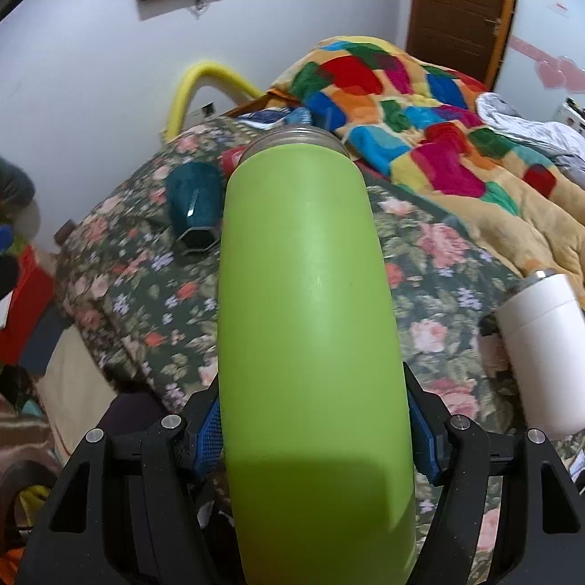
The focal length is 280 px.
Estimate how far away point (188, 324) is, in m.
0.26
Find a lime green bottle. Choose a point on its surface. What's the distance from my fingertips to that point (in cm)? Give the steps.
Where the fingertips would meet: at (314, 374), depth ≈ 12.9 cm
Lime green bottle: at (314, 403), depth ≈ 6.6 cm
Ahead = object depth − fingertip depth = 6.6 − 12.9 = -6.3 cm
Right of the fingertips ≈ 0.0 cm
Down from the fingertips ≈ -1.0 cm
Total distance = √(ahead² + right² + down²) = √((-6.3)² + 0.0² + (-1.0)²) = 6.4 cm
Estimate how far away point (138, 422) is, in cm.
27.8
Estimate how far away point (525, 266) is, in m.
0.37
